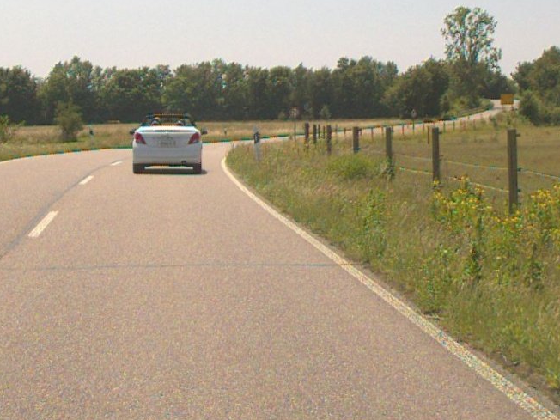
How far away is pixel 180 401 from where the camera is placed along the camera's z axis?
7.15m

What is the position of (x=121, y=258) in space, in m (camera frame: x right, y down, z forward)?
(-1.60, 0.46, 13.96)

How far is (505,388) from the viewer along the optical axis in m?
7.71

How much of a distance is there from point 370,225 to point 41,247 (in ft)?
11.5

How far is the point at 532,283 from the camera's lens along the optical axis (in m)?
10.7

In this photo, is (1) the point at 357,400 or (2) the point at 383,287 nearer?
(1) the point at 357,400

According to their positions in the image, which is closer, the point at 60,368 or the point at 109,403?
the point at 109,403

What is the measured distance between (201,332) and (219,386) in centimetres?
181

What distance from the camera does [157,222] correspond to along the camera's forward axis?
18.3m

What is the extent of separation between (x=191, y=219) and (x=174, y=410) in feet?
39.1

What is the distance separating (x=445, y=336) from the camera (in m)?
9.44

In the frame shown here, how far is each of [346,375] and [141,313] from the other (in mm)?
2538

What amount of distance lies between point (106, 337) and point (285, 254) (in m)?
5.42

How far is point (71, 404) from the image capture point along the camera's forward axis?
7.06m

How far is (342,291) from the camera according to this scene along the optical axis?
11647mm

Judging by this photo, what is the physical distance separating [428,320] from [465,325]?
69cm

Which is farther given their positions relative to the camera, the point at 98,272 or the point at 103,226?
the point at 103,226

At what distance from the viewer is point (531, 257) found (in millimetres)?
12778

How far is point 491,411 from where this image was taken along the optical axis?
23.4 ft

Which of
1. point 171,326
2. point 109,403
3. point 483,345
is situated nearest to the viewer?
point 109,403

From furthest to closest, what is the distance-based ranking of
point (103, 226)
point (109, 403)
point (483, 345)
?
point (103, 226) > point (483, 345) > point (109, 403)

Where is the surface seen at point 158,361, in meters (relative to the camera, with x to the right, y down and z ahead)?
(-0.73, 0.86, 8.34)

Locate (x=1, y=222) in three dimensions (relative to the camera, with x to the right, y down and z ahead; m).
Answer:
(-3.63, 0.17, 17.93)
